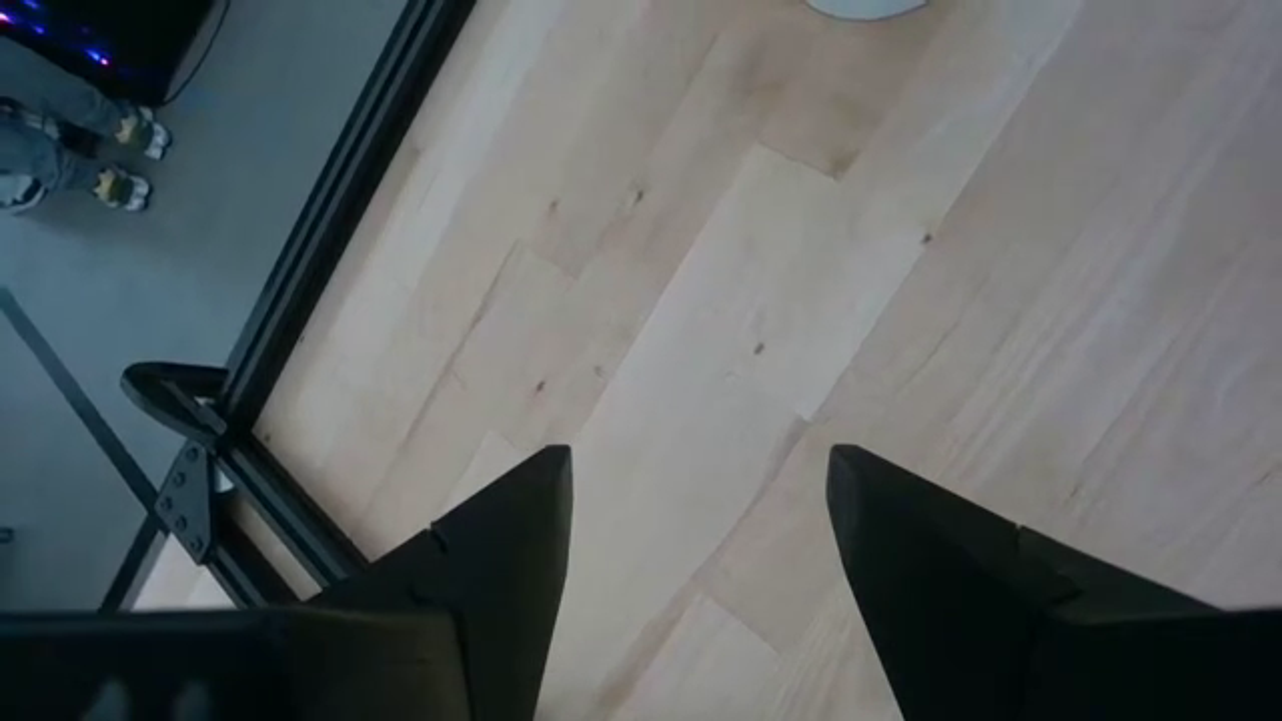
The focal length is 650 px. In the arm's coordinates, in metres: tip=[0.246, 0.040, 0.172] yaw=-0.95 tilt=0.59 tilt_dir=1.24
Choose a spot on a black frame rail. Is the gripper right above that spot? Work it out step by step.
Black frame rail: pixel (207, 401)
Going straight down, the gripper lands at: (829, 460)
Gap right in the image ≈ -0.397 m
Gap up in the image ≈ 0.038 m
Image right, in the arm's axes = (cos(yaw), sin(yaw)) = (cos(-0.95), sin(-0.95)) = (0.582, -0.813)
Image up, in the arm's axes = (-sin(yaw), cos(yaw)) = (0.813, 0.582)
Move = gap right * image right + gap up * image up = -0.397 * (0.582, -0.813) + 0.038 * (0.813, 0.582) = (-0.200, 0.345) m
New position = tip + move = (0.246, 0.040) + (-0.200, 0.345) = (0.046, 0.385) m
Distance to move = sqrt((-0.200)^2 + 0.345^2) = 0.399 m
Lined up (within 0.02 m)? 0.399 >= 0.02, so no
